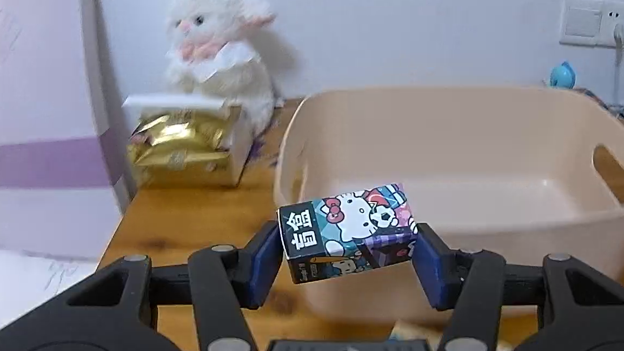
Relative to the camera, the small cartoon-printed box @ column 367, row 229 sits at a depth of 13.9 cm.
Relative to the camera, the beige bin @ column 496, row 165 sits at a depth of 42.8 cm.
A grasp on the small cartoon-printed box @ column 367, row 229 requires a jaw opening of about 2.9 cm.
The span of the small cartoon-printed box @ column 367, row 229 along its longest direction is 4.7 cm.
